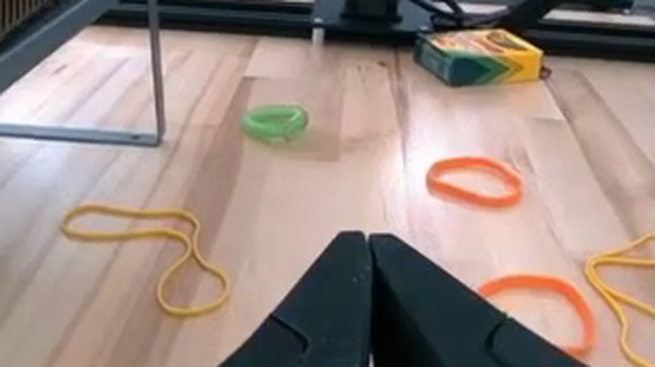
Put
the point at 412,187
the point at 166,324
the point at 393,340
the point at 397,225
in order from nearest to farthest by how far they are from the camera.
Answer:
1. the point at 393,340
2. the point at 166,324
3. the point at 397,225
4. the point at 412,187

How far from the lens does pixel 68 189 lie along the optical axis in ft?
1.41

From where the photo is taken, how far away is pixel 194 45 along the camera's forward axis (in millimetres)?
678

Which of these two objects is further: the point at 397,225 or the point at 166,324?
the point at 397,225

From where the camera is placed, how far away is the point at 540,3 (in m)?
0.68

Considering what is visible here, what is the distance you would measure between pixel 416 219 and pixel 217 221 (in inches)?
4.78

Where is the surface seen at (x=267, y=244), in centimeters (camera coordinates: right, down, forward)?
(-3.4, 3.4, 38.8)

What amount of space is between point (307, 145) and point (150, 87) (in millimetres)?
168

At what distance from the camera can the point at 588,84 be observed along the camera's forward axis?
0.64 m

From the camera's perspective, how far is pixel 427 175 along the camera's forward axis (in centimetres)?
47.0

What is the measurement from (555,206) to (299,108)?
203 millimetres

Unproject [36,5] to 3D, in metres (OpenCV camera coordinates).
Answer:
(-0.122, -0.075, 0.278)

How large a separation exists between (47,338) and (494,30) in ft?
1.72

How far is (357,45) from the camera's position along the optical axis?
702mm

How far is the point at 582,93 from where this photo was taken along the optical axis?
0.62 metres

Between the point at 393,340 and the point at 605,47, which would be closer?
the point at 393,340

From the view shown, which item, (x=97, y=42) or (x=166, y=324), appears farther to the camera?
(x=97, y=42)

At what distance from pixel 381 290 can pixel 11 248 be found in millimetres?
335

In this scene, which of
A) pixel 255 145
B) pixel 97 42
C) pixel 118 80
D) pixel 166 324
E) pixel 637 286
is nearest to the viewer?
pixel 166 324

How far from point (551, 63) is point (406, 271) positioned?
2.106ft

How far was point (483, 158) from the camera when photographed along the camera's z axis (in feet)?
1.63

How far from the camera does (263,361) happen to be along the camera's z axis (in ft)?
0.22

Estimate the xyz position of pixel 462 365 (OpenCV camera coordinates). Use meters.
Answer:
(0.013, 0.017, 0.065)
